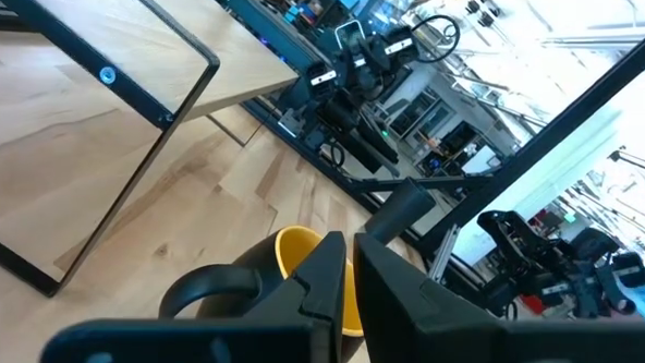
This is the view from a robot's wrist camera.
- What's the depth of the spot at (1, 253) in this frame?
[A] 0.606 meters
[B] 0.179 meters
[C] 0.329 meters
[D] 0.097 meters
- B
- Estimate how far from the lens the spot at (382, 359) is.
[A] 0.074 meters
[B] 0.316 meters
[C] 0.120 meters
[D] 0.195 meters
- A
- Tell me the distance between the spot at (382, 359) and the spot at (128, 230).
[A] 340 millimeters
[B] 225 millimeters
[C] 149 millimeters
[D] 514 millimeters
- B
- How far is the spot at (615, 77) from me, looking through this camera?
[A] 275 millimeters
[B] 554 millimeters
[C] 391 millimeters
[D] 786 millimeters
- B
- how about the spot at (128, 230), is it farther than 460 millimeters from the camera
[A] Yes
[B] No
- B
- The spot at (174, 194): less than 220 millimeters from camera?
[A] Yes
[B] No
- B
